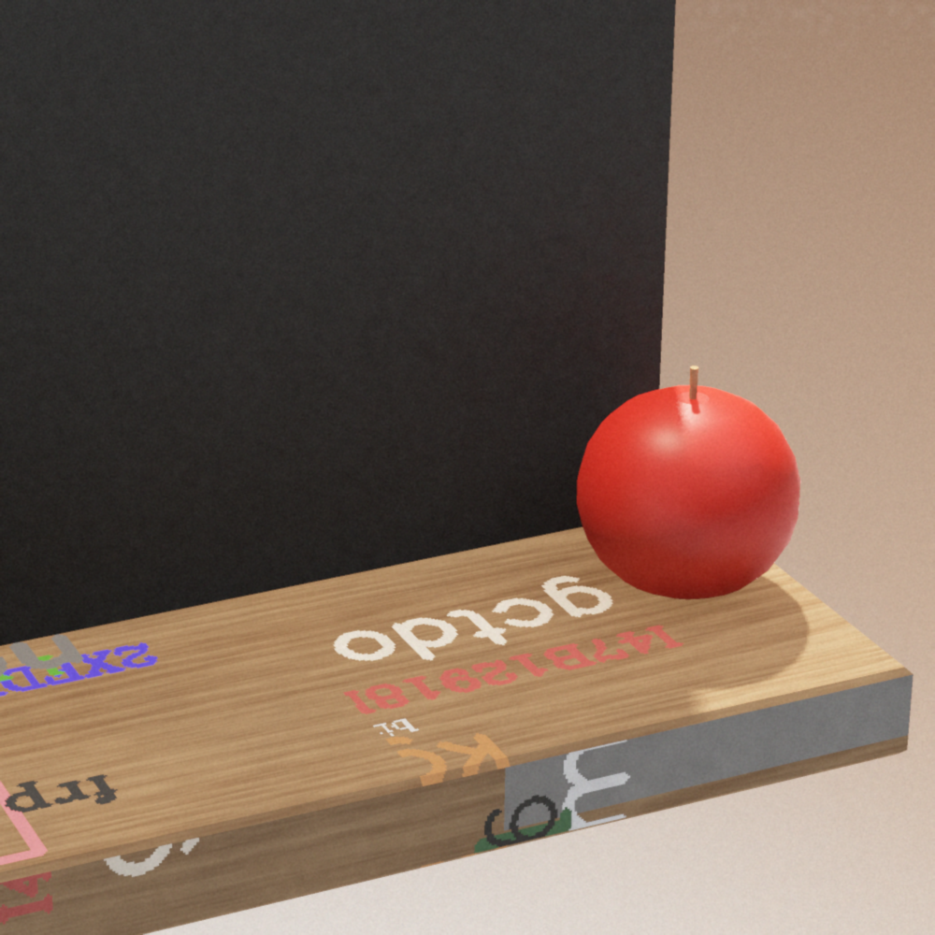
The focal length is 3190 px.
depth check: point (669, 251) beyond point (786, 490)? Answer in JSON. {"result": true}
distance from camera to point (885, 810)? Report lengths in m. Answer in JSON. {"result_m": 2.071}
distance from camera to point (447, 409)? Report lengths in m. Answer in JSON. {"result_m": 1.002}
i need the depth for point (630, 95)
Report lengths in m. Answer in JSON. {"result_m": 0.988}
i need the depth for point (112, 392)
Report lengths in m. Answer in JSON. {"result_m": 0.947}
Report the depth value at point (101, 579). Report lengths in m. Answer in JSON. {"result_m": 0.970}
